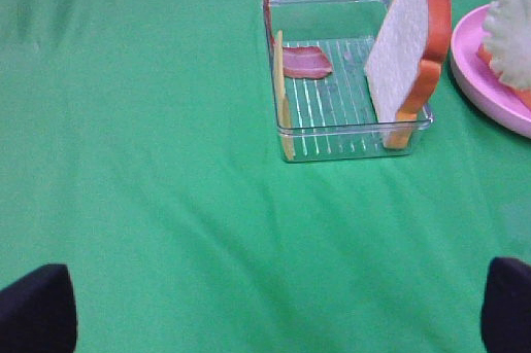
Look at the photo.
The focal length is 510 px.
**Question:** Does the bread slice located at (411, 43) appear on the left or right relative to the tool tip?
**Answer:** Right, as far as I can tell.

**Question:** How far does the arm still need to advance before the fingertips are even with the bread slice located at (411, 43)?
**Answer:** Still 0.318 meters.

